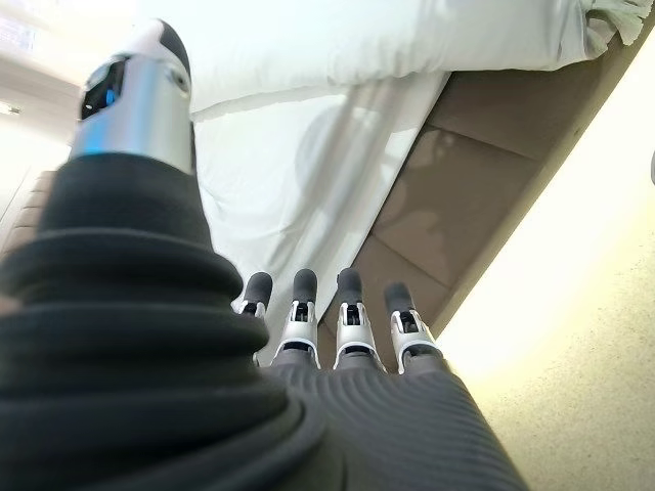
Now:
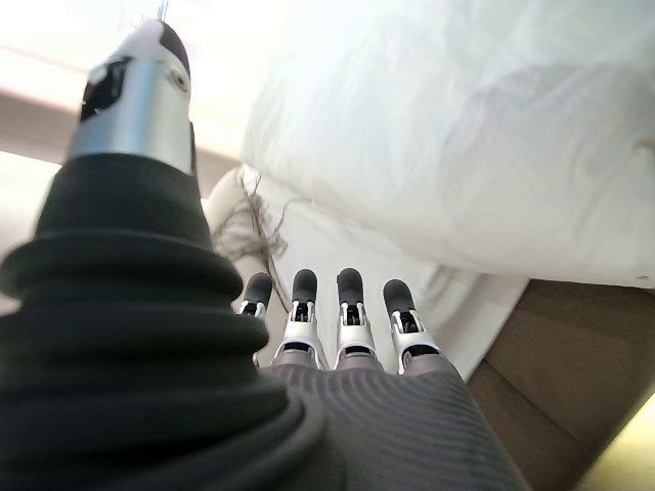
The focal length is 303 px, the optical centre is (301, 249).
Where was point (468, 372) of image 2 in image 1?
hidden
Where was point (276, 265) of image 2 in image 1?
hidden
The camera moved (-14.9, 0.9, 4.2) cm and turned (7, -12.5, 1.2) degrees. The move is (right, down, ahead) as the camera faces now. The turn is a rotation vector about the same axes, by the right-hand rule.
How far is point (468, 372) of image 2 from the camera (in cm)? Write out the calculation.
In image 1: hidden, so can't triangulate
Estimated depth ≈ 54.1 cm
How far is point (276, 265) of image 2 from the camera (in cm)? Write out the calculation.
In image 1: hidden, so can't triangulate
Estimated depth ≈ 92.6 cm
